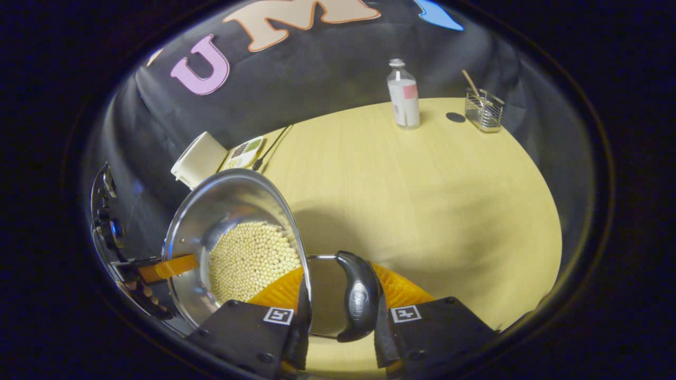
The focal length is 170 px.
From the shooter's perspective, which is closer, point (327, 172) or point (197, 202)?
point (197, 202)

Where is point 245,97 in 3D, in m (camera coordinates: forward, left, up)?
(0.419, 0.317, 0.372)

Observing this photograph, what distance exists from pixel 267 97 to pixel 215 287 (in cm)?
59.9

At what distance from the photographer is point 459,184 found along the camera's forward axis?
0.239 meters

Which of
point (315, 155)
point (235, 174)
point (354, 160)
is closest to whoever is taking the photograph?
point (235, 174)

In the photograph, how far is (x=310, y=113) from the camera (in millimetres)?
518

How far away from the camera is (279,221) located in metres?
0.204

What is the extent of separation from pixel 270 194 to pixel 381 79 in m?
0.489

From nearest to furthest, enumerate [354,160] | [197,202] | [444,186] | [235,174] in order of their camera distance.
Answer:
[235,174], [197,202], [444,186], [354,160]

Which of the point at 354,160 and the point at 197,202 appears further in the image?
the point at 354,160

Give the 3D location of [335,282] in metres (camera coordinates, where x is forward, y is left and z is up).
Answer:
(0.218, 0.005, -0.148)

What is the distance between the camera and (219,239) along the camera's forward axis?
229 millimetres

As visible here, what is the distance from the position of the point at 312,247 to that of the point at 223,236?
158 millimetres

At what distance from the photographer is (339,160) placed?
1.202 ft

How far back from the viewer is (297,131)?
0.514 metres

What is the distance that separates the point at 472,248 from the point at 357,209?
203 millimetres

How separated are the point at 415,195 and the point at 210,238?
367 millimetres

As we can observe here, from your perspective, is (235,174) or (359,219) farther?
(359,219)

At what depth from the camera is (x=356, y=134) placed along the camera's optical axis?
40.3cm

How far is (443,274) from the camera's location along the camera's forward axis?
175 millimetres

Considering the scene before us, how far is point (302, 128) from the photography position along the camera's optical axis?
51.6 centimetres

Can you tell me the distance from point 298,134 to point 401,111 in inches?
12.74

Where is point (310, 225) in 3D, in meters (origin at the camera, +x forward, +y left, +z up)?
(0.294, 0.050, -0.064)
